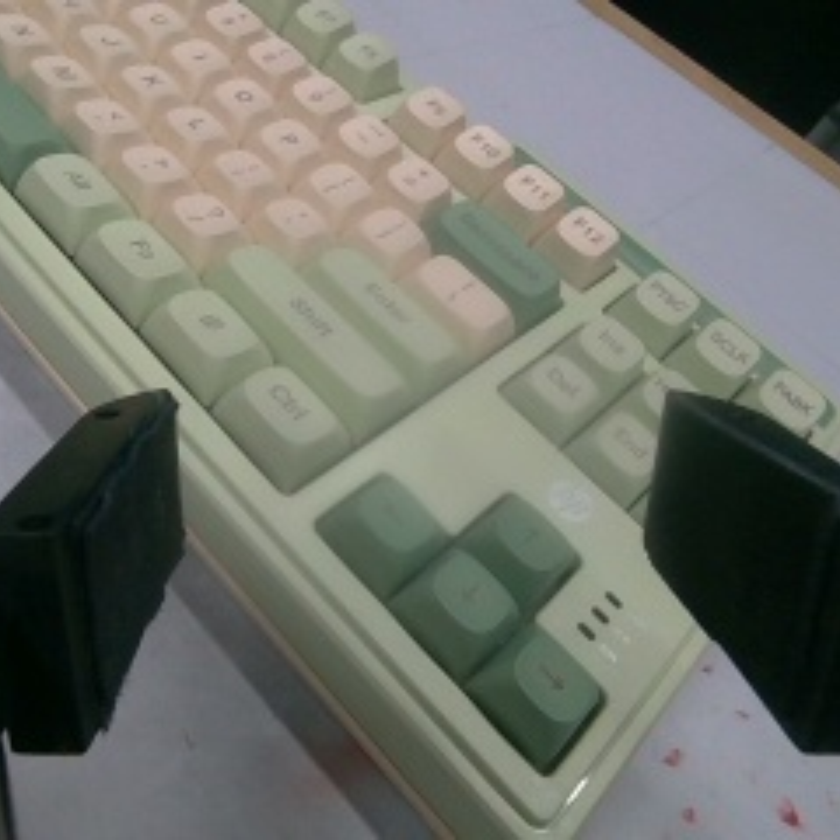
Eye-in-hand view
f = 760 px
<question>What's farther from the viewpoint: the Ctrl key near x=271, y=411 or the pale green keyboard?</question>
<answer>the pale green keyboard</answer>
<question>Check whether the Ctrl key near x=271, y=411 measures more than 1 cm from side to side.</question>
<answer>yes</answer>
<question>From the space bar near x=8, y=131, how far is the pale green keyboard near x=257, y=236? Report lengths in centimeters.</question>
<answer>5.9 cm</answer>
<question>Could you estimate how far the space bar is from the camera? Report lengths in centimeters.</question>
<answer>16.8 cm</answer>
